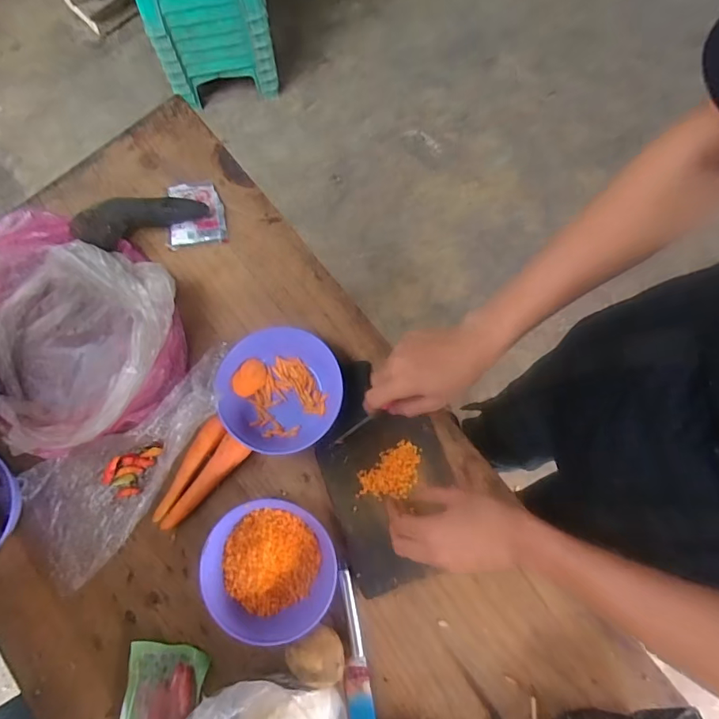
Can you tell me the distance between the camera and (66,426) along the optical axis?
1.813 feet

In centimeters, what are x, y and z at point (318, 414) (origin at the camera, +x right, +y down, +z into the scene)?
(-5.2, 6.9, 57.5)

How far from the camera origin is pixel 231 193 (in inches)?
27.08

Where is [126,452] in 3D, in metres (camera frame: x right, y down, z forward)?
(-0.301, 0.121, 0.586)

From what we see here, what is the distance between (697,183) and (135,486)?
0.648m

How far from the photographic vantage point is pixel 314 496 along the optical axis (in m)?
0.556

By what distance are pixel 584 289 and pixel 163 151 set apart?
61.8 cm

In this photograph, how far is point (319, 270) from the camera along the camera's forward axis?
0.638m

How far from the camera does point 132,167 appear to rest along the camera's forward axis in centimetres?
72.4

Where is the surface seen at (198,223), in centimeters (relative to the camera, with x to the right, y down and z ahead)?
(-22.9, -19.1, 66.6)

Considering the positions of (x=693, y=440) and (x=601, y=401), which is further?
(x=601, y=401)

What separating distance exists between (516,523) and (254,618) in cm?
30.0

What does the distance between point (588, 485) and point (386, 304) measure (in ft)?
3.734

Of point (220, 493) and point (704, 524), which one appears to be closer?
point (704, 524)

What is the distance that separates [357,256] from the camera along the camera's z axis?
1590mm

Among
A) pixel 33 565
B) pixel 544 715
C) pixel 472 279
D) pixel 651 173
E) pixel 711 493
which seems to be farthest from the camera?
pixel 472 279

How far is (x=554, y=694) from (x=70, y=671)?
55.9 centimetres

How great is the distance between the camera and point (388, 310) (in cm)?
154.9

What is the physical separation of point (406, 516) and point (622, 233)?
0.319 metres

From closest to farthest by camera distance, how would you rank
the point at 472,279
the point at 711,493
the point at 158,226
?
the point at 711,493 → the point at 158,226 → the point at 472,279

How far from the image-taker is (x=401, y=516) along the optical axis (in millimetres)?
466

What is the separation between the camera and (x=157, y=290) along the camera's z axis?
56.1 centimetres

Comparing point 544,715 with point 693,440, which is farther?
point 544,715
